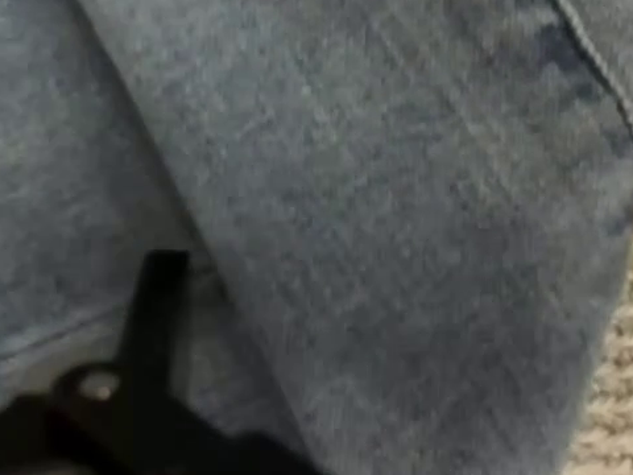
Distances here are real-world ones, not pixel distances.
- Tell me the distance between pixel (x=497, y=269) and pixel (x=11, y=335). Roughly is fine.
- 9 cm
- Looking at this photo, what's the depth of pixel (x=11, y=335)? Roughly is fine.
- 17 cm
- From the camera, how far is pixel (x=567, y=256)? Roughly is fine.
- 16 cm
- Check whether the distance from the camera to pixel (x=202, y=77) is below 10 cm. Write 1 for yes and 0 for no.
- 0
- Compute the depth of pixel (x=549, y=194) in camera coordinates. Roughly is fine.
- 16 cm
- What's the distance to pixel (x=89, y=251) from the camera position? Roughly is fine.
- 17 cm
